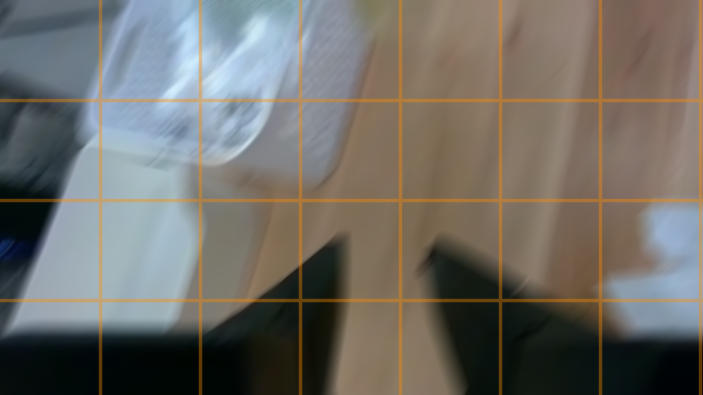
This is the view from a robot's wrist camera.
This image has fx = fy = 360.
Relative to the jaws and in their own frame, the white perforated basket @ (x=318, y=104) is 1.3 inches left, 1.4 inches up and 5.1 inches forward.
